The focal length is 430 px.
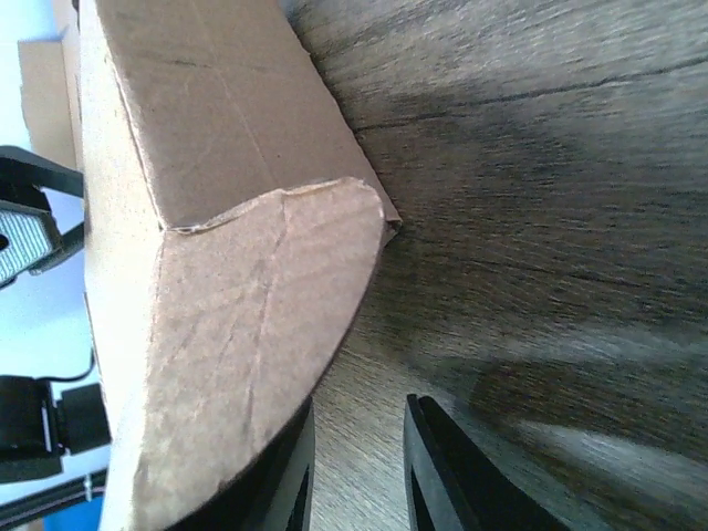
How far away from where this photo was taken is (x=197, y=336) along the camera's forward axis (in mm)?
63

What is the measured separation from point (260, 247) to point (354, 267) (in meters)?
0.02

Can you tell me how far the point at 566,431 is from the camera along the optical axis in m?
0.08

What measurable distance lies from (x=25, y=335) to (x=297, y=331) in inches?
29.93

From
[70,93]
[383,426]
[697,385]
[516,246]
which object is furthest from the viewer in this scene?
[70,93]

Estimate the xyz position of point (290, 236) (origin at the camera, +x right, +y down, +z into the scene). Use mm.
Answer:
(-10, -5, 67)

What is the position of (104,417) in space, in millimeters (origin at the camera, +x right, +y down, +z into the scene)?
(-238, 146, 411)

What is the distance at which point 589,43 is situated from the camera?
0.07 meters

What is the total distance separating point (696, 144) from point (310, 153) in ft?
0.23

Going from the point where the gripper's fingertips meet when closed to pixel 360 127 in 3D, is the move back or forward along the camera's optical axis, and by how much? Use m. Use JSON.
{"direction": "forward", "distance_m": 0.018}

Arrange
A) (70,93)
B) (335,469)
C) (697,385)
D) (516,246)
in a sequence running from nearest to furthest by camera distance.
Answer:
(697,385) < (516,246) < (335,469) < (70,93)

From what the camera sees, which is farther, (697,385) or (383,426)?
(383,426)

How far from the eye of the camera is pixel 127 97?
0.09 metres

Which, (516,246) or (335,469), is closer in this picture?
(516,246)

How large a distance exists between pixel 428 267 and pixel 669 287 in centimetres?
4.7

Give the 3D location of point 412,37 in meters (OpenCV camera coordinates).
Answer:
(0.013, -0.051, 0.095)

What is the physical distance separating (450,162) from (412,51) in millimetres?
27

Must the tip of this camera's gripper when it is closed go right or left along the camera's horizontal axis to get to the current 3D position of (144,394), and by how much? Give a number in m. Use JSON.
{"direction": "left", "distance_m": 0.031}

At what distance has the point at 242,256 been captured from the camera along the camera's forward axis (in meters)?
0.07

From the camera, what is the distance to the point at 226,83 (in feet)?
0.32

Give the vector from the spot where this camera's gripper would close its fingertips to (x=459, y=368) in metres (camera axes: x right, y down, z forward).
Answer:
(0.022, -0.012, 0.000)

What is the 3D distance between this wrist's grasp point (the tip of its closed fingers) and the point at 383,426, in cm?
2.8

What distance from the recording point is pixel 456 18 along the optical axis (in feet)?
0.28

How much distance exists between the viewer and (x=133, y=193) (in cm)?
9.0

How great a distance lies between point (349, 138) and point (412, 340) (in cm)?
5.3

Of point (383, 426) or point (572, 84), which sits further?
point (383, 426)

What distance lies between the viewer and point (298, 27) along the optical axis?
13.1 cm
